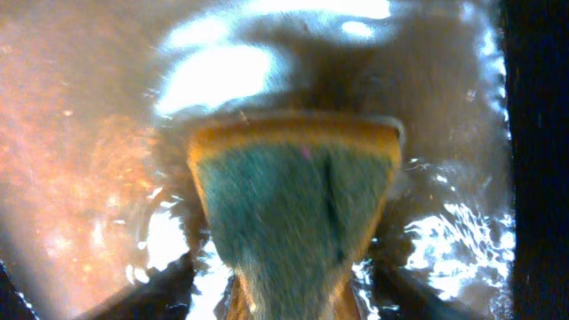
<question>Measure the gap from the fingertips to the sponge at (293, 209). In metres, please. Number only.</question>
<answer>0.030</answer>
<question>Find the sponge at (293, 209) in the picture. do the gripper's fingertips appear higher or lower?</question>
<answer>lower</answer>
